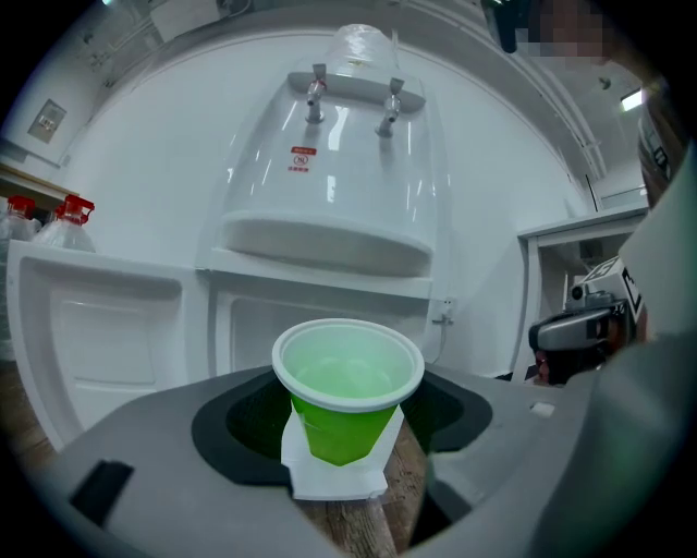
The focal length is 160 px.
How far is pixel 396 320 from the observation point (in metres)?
0.210

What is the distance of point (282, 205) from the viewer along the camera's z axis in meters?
0.185

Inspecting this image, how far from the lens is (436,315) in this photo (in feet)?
1.619

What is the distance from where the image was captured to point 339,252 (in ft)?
0.466

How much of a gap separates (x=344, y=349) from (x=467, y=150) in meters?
0.953

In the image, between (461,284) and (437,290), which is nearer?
(437,290)

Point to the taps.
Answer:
[391,110]

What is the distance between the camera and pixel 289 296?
0.192m

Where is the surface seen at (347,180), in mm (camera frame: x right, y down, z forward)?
(-1, -130, 198)

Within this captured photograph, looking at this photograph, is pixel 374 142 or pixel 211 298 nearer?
pixel 211 298

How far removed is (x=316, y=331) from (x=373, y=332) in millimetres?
37

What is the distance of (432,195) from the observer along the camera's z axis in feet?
0.614

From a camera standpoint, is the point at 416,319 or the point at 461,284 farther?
the point at 461,284

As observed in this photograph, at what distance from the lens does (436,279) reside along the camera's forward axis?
0.578ft

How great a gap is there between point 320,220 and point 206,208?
0.464 ft

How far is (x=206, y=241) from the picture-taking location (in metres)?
0.141

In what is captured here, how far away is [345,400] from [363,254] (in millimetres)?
112

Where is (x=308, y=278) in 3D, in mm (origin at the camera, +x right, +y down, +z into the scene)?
(-38, 0, 153)
